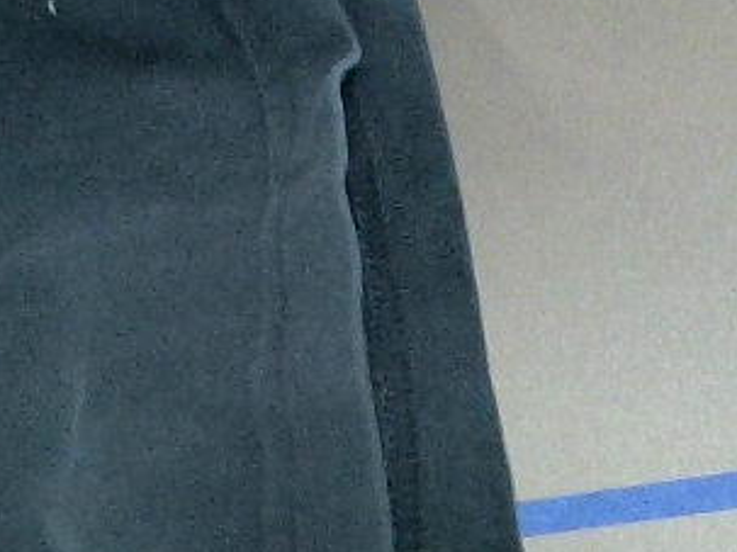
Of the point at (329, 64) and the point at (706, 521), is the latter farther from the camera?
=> yep
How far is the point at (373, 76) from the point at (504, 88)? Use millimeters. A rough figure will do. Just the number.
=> 27
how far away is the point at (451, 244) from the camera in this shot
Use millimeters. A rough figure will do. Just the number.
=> 236
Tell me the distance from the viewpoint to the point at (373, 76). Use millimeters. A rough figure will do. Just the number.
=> 233
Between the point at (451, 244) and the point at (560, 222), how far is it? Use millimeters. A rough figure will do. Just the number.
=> 24
